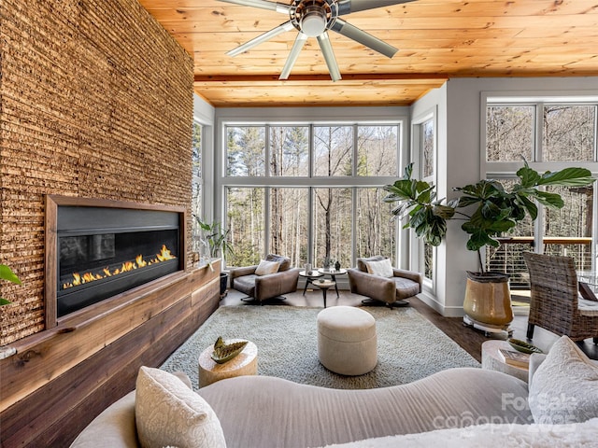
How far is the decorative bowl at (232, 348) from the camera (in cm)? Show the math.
Opposite edges: (213, 345), (246, 345)
Physical span: about 23.5 cm
Apparent span = 246 - 213 = 33 px
Focal length: about 260 px
Depth = focal length * physical span / apparent span = 260 * 23.5 / 33 = 185.2 cm
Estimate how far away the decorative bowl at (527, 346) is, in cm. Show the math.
Opposite edges: (508, 339), (543, 352)
Physical span: about 25.1 cm
Apparent span = sqrt((543 - 508)^2 + (352 - 339)^2) = 37 px
Depth = focal length * physical span / apparent span = 260 * 25.1 / 37 = 176.4 cm
